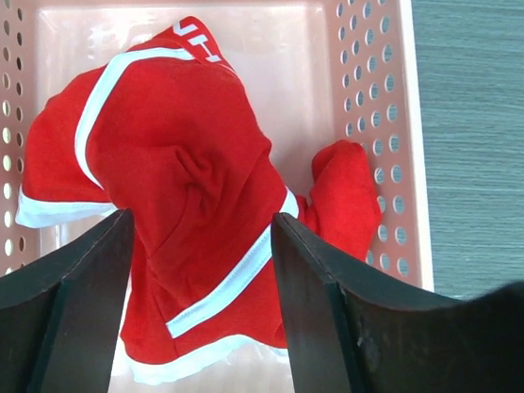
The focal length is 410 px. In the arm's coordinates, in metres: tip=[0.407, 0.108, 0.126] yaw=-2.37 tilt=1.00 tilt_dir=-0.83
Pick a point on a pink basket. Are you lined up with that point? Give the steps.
Pink basket: at (300, 4)
Spot straight below the gripper: (197, 221)
Offset right in the picture ≈ 0.069 m
Offset up in the picture ≈ 0.143 m
Picture right, in the arm's axes = (cos(yaw), sin(yaw)) = (cos(-2.37), sin(-2.37)) = (-0.717, -0.697)
Picture up, in the arm's axes = (-sin(yaw), cos(yaw)) = (0.697, -0.717)
Move = offset right × picture right + offset up × picture up = 0.069 × (-0.717, -0.697) + 0.143 × (0.697, -0.717) = (0.050, -0.151) m
Target = tip + move = (0.407, 0.108) + (0.050, -0.151) = (0.457, -0.043) m
Distance to move = √(0.050² + (-0.151)²) = 0.159 m
Lined up (within 0.02 m)? 0.159 ≥ 0.02, so no
